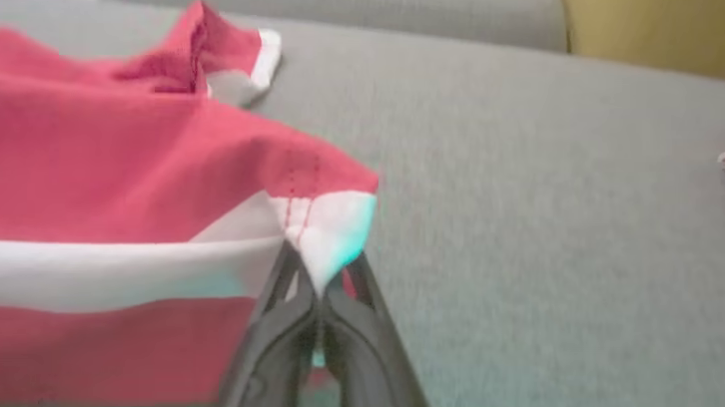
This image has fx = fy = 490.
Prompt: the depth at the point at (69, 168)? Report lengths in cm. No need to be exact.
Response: 13 cm

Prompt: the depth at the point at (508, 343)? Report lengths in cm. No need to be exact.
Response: 17 cm

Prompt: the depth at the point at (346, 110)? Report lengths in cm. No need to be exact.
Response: 26 cm

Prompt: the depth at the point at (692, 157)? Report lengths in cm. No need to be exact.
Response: 26 cm

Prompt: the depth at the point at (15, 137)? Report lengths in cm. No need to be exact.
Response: 13 cm

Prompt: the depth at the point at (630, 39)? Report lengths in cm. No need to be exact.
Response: 49 cm

